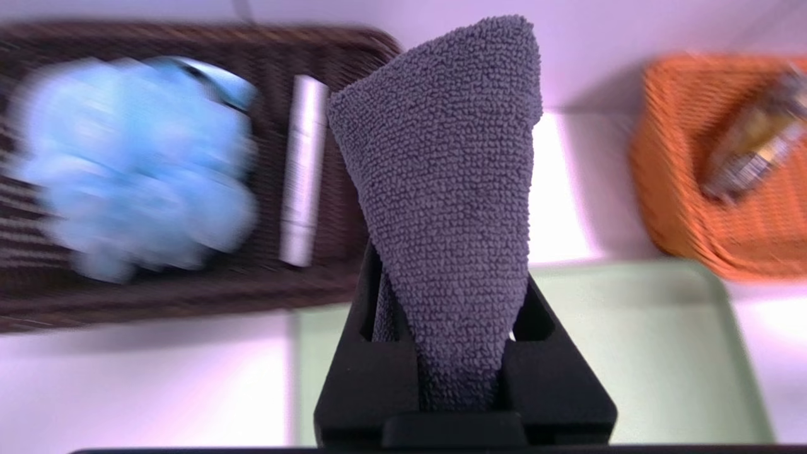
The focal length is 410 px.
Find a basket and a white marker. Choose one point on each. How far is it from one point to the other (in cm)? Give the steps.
Basket: pixel (52, 298), depth: about 22.8 cm
White marker: pixel (306, 122), depth: about 31.6 cm
Difference in the image plane: about 17.5 cm
Depth difference = 31.6 - 22.8 = 8.8 cm
Straight-line distance = sqrt(difference in the image plane^2 + depth difference^2) = sqrt(17.5^2 + 8.8^2) = 19.6 cm
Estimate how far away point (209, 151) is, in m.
0.26
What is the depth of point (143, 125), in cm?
24.5
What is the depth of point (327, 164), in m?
0.37
